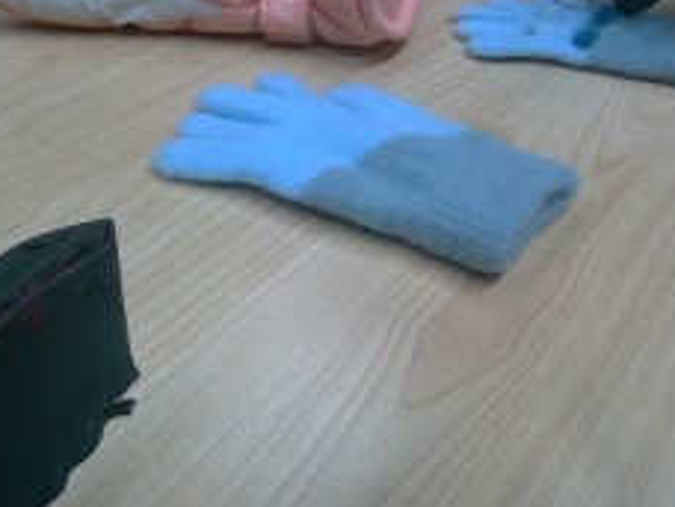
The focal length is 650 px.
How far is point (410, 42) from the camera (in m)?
0.313
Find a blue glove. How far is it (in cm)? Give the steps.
Position in the image: (341, 149)
Edges: (198, 110), (555, 218)
Size in pixels = √((555 − 198)² + (218 − 110)²) = 373 px
Actual size ≈ 13.3 cm
Distance from the camera = focal length × actual size ÷ size in pixels = 650 × 13.3 ÷ 373 = 23.2 cm
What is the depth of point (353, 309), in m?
0.174
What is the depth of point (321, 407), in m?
0.150
